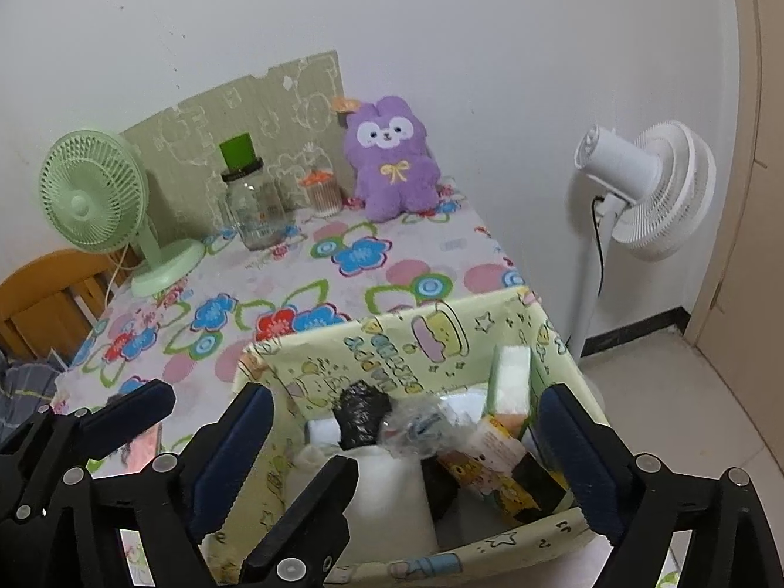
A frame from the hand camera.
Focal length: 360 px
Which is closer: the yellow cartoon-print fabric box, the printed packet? printed packet
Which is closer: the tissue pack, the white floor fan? tissue pack
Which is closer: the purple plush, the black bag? black bag
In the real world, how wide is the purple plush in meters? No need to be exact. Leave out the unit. 0.13
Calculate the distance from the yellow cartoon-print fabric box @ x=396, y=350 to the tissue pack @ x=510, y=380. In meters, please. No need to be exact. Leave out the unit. 0.08
